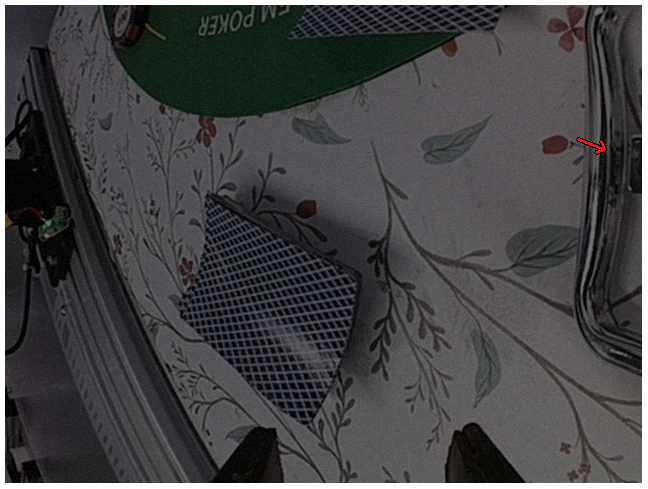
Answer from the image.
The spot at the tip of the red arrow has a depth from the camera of 4.5 inches.
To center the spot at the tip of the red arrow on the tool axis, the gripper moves 2.5 inches to the right and 2.0 inches up.
